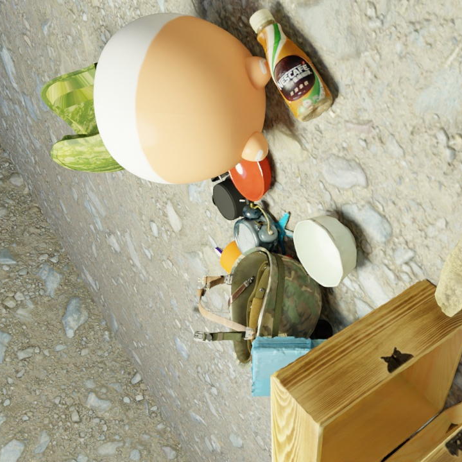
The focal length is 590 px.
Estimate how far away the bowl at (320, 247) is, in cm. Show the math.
Edges: (325, 215), (325, 287)
Actual size ≈ 11.4 cm
Apparent size = 287 - 215 = 72 px
Distance = focal length × actual size / apparent size = 590 × 11.4 / 72 = 93.4 cm
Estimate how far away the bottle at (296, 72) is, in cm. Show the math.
Edges: (254, 12), (320, 115)
Actual size ≈ 17.2 cm
Apparent size = √((320 - 254)² + (115 - 12)²) = 122 px
Distance = focal length × actual size / apparent size = 590 × 17.2 / 122 = 83.2 cm
